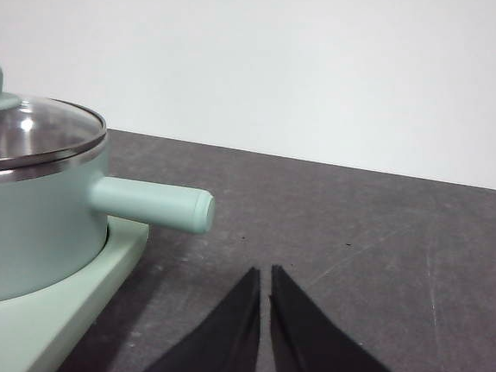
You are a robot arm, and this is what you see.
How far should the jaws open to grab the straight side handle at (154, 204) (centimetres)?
Around 2.8 centimeters
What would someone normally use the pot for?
It's normally used for cooking food.
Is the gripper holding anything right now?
No, nothing
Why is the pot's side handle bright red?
The handle isn't red; it's a pale mint green.
